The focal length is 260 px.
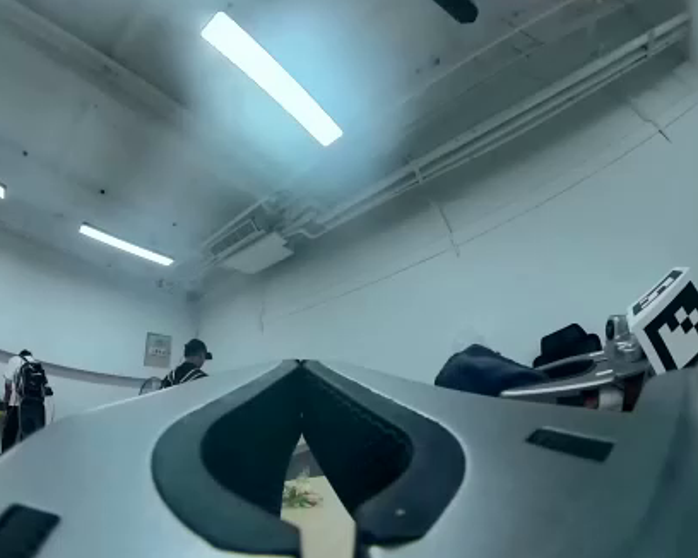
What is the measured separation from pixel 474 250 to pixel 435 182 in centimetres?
91.0

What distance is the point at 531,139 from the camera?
7.393 ft

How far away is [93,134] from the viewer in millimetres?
1578

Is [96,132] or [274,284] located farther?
[274,284]

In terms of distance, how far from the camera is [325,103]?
2.39m

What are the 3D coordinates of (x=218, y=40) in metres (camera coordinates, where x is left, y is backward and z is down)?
(0.700, -0.942, -1.330)

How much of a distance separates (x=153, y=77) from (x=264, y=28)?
1.13 metres

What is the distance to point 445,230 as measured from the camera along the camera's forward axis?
2.60 metres

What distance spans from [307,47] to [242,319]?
3.76m

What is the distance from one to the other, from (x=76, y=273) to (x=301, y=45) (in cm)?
451.3

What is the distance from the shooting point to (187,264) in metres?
3.82

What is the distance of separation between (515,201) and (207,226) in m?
3.85

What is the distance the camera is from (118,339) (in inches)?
124.51

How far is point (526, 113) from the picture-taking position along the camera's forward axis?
1873 mm

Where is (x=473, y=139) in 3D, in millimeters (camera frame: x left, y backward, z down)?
(-1193, -2098, -1238)

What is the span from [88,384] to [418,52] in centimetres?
616.3

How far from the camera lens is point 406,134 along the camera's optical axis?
2724 mm

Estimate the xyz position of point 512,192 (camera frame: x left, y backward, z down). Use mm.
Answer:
(-1644, -2302, -791)

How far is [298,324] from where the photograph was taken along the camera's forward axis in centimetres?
328.6

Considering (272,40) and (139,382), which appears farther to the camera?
(139,382)

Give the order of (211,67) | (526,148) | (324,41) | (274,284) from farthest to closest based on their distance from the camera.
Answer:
(274,284) → (526,148) → (324,41) → (211,67)

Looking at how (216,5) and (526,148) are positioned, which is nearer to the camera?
(216,5)

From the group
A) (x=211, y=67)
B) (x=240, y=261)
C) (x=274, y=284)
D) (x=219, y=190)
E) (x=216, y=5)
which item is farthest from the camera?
(x=274, y=284)
